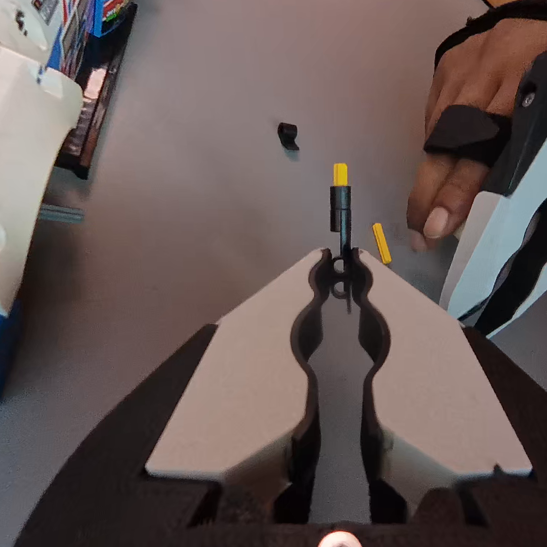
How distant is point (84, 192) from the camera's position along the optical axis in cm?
15.6

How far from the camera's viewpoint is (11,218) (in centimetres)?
10.0

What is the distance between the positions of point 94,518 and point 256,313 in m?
0.05

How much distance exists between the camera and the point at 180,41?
0.690ft

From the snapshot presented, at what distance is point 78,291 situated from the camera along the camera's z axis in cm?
14.0

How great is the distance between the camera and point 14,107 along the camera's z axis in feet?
0.35

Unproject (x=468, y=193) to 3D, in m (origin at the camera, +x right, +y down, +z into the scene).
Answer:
(0.089, -0.036, 0.166)

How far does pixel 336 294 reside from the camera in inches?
5.85

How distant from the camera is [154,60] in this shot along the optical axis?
0.648 ft

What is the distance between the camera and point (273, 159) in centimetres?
20.2

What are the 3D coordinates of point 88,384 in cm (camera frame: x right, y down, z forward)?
(-5.3, 3.4, 12.8)

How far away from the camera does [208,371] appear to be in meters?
0.09

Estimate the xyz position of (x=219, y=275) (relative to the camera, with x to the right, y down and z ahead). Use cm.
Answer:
(-1.9, 0.1, 16.2)
